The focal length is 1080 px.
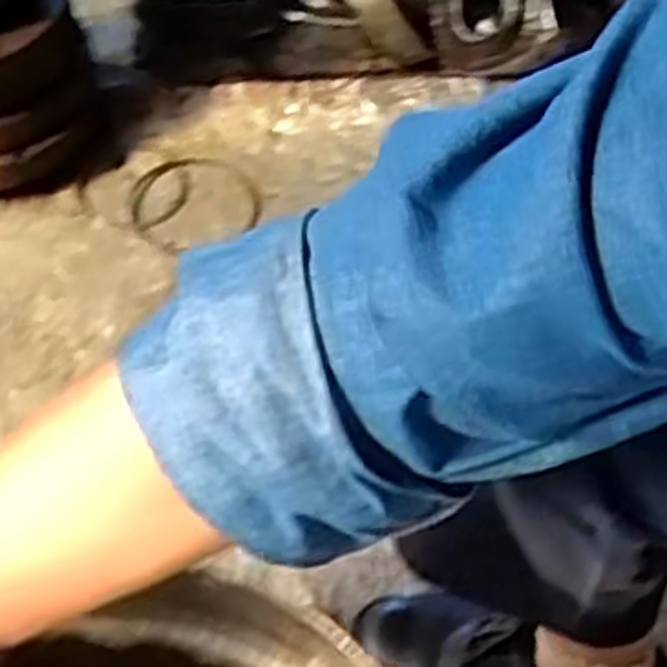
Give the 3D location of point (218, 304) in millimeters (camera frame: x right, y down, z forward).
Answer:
(-35, -9, 336)

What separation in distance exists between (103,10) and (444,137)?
121.6 centimetres

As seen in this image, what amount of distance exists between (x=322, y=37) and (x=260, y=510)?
1.063m

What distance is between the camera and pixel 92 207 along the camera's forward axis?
1.165 metres

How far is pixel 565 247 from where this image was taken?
0.272 meters

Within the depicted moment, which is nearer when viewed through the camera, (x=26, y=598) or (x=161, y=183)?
(x=26, y=598)

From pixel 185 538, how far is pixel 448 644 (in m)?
0.542

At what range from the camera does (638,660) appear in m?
0.737

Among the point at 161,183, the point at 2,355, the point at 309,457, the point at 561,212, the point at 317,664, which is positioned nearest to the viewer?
the point at 561,212

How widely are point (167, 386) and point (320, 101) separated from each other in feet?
3.183

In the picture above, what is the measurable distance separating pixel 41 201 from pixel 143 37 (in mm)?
249

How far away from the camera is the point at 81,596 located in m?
0.389

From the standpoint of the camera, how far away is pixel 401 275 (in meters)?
0.294

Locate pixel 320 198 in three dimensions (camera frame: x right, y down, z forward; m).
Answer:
(-0.014, -0.154, 1.228)

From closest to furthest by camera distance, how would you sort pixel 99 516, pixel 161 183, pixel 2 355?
pixel 99 516
pixel 2 355
pixel 161 183

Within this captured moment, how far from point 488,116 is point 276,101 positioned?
98.2 cm

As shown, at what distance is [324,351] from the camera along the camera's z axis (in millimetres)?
321

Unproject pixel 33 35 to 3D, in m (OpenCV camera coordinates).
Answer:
(-0.300, -0.299, 1.100)

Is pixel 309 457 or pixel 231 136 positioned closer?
pixel 309 457

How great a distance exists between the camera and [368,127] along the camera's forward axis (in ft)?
4.081

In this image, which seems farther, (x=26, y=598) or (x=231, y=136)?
(x=231, y=136)

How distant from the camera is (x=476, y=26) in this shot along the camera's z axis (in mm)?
1298

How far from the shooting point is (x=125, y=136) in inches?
48.08
